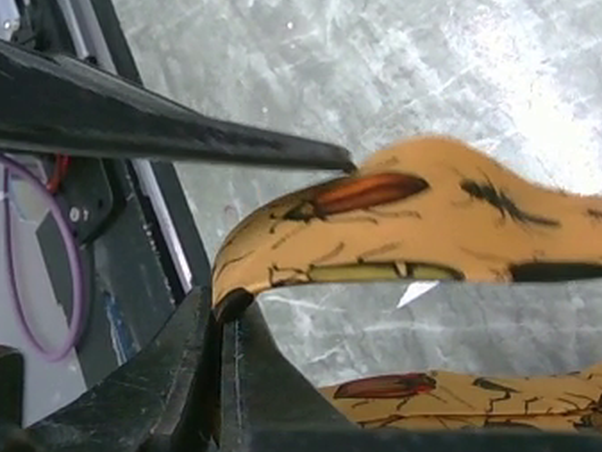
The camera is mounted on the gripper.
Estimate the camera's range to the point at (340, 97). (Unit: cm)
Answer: 33.3 cm
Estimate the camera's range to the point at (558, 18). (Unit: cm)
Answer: 26.3 cm
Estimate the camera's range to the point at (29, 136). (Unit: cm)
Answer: 11.3 cm
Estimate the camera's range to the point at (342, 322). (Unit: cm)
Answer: 33.4 cm
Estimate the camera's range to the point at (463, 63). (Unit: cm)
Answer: 28.9 cm
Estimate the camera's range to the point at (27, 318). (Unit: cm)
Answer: 54.3 cm
